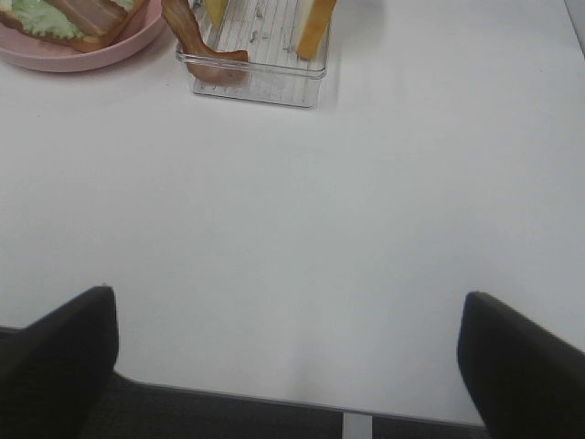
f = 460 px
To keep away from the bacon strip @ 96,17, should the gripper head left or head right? right
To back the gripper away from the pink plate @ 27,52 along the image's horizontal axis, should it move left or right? right
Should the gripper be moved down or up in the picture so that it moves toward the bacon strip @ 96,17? up
